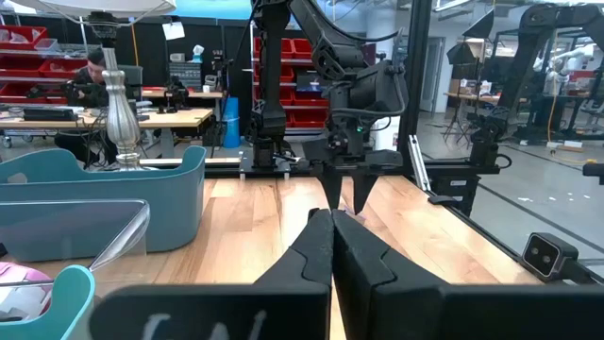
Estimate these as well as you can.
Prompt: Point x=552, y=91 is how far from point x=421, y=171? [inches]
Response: Approximately 215.9 inches

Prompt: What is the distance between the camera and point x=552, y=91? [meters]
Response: Approximately 4.697 meters

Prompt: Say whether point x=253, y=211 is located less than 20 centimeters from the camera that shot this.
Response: No

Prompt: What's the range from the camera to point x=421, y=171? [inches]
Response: Approximately 29.0 inches

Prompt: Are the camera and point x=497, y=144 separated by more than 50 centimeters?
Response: Yes

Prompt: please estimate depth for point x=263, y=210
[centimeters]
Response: Approximately 58.4 centimeters

